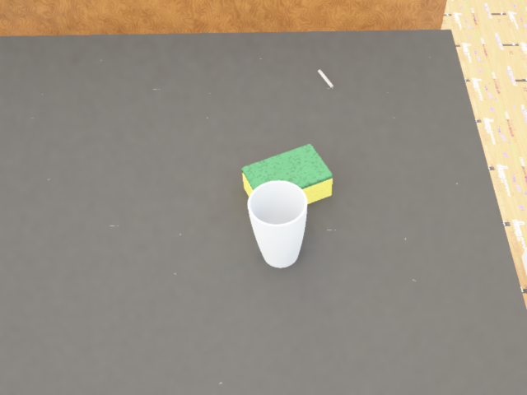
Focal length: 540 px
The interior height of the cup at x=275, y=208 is 77mm.
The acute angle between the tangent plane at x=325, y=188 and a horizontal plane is 90 deg.
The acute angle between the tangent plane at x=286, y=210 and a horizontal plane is 84 deg.
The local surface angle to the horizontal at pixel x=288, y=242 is 84 deg.
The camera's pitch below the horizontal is 49 deg.
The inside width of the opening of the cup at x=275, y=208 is 51mm.
